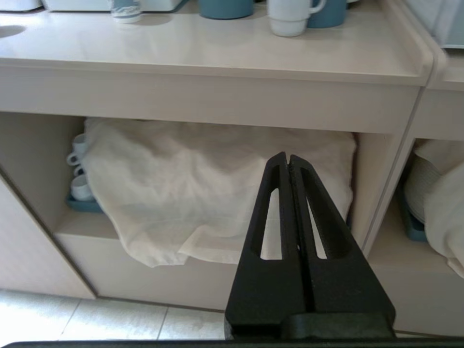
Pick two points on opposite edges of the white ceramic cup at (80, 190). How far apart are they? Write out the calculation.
Real span ≈ 7.1 cm
Endpoints: (75, 177), (84, 200)
Span in the image = √((84 − 75)² + (200 − 177)²) = 25 px
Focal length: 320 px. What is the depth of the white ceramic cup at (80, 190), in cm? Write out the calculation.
Distance from the camera = focal length × real span / span in the image = 320 × 7.1 / 25 = 90.9 cm
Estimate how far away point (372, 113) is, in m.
0.49
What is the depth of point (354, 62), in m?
0.48
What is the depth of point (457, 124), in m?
0.49
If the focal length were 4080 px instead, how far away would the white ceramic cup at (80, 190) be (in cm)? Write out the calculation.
Distance from the camera = focal length × real span / span in the image = 4080 × 7.1 / 25 = 1158.7 cm
